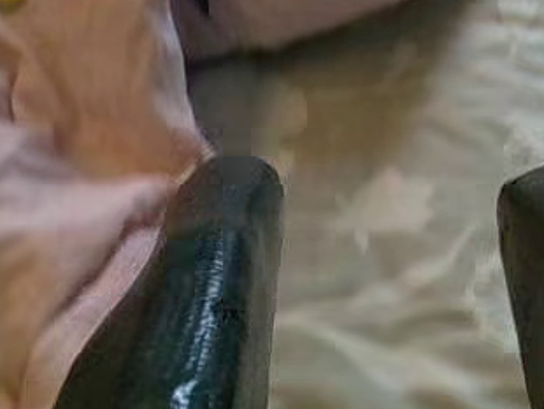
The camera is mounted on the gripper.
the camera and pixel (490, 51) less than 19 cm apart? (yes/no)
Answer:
No
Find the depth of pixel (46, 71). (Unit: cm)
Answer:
32.6 cm.
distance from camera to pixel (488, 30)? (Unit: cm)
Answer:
That's 40.2 cm.
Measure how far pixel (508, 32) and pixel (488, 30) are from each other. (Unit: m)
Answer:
Roughly 0.011 m in a straight line.
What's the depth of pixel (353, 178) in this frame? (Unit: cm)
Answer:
It's 35.5 cm away.
